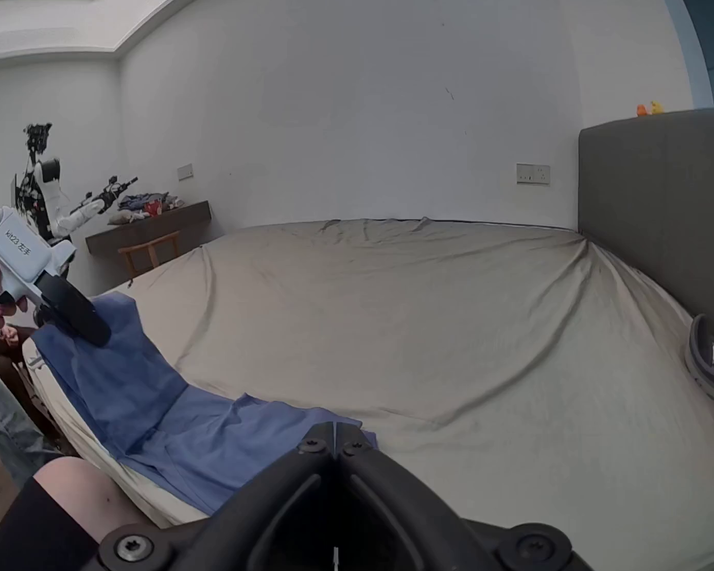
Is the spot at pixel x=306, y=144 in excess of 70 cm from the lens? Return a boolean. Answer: true
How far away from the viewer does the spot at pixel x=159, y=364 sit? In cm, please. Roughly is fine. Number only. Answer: 36
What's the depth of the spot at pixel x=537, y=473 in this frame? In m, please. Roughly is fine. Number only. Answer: 0.23
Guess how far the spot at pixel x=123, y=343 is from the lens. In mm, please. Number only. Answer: 312
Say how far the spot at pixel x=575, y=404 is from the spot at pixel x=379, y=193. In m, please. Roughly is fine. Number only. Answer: 1.37
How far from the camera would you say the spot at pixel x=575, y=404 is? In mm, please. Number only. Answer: 302
